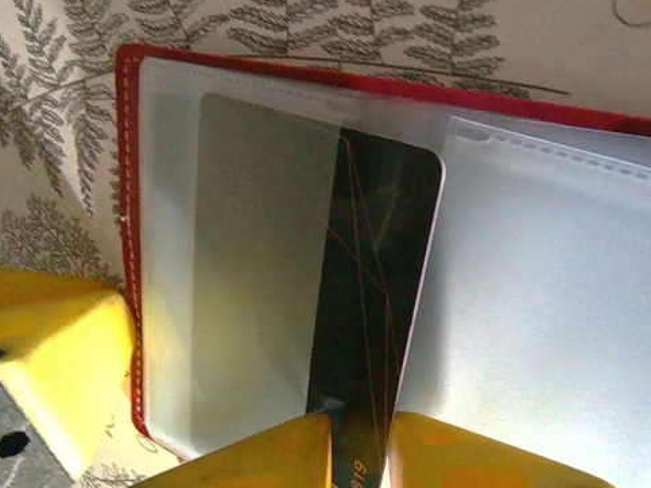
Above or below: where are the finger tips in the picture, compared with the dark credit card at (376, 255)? below
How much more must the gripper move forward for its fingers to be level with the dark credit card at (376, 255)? around 0.009 meters
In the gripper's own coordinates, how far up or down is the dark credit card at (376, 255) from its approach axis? up 0.032 meters
